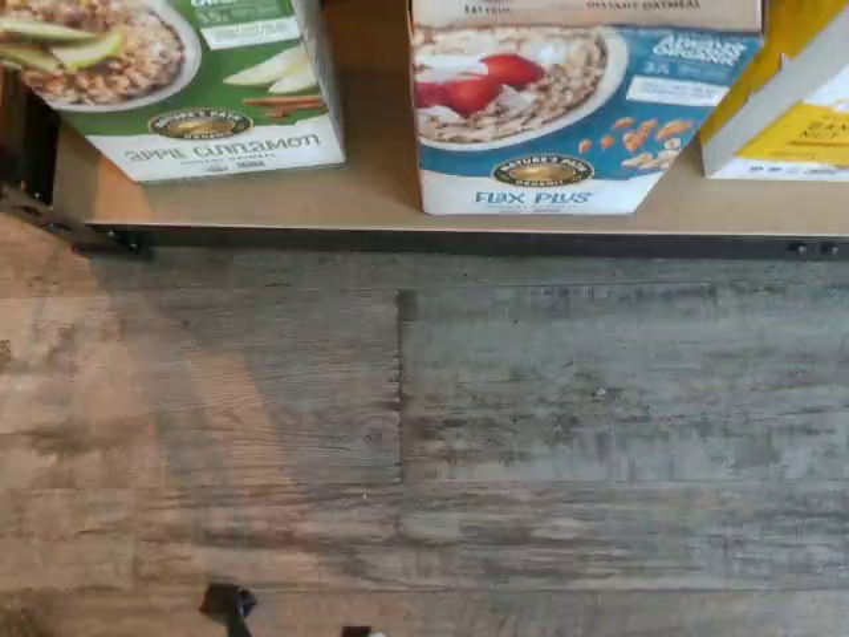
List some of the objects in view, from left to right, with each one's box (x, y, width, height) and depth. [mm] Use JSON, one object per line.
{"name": "green oatmeal box", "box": [0, 0, 345, 182], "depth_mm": 357}
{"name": "blue oatmeal box", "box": [411, 21, 352, 194], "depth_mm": 344}
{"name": "yellow cardboard box", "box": [700, 0, 149, 180], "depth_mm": 374}

